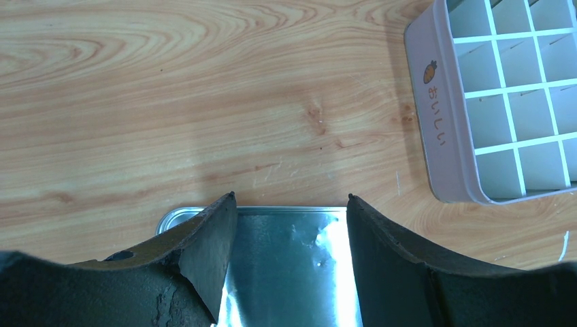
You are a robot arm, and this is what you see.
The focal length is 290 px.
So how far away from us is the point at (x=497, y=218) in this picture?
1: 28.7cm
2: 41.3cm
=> 1: 28.7cm
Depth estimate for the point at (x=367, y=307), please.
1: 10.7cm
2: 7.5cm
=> 1: 10.7cm
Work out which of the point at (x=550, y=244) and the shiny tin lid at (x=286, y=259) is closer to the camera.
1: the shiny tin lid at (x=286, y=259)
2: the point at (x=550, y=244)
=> 1: the shiny tin lid at (x=286, y=259)
